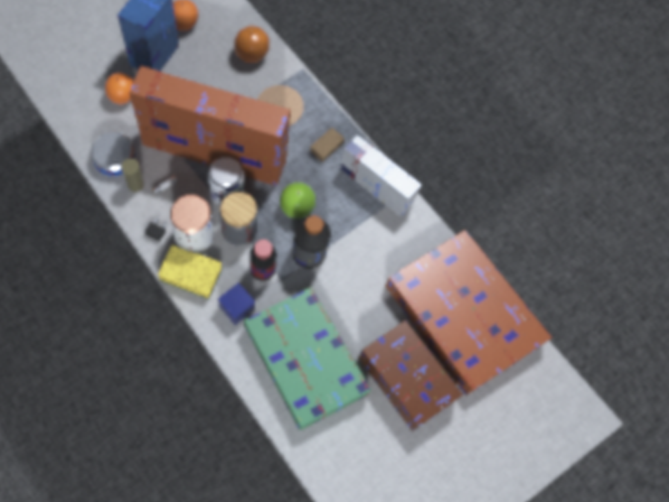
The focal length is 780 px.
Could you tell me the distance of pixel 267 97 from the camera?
1.596 m

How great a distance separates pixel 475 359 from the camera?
54.89 inches

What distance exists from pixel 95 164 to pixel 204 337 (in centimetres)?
40.9

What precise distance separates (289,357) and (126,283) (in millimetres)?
1174

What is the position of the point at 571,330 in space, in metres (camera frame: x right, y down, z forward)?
(0.696, 0.236, 2.476)

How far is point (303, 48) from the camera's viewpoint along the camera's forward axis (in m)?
2.756

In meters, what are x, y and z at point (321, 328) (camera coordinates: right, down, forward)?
(-0.027, 0.135, 1.387)

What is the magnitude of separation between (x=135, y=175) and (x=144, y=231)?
0.108 m

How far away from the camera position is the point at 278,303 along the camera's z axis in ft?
4.579

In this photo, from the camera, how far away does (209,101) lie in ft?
4.463

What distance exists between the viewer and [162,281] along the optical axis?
143.3 cm

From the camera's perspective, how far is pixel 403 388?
4.425 feet

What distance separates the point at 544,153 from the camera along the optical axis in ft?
8.819

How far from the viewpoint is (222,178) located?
4.653 feet

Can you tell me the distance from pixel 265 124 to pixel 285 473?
1.225 metres

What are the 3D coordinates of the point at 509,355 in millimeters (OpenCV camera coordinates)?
(293, 177, 1403)
